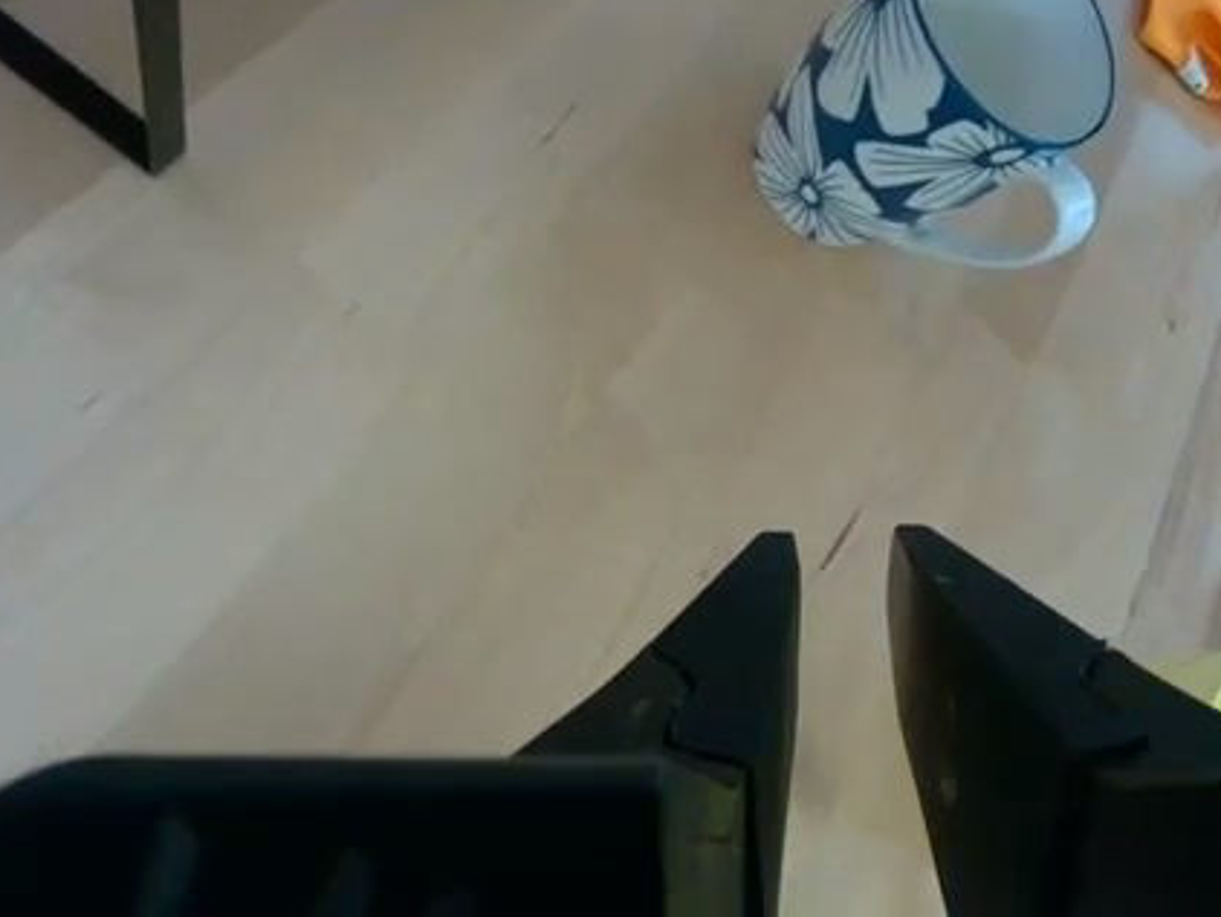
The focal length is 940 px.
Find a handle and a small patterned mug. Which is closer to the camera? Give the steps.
Handle: at (936, 241), depth ~ 33.5 cm
Small patterned mug: at (947, 91), depth ~ 26.0 cm
Compare the depths: 26.0 < 33.5
Answer: small patterned mug
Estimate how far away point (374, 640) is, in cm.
25.1
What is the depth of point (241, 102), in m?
0.267
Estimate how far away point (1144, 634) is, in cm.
40.1
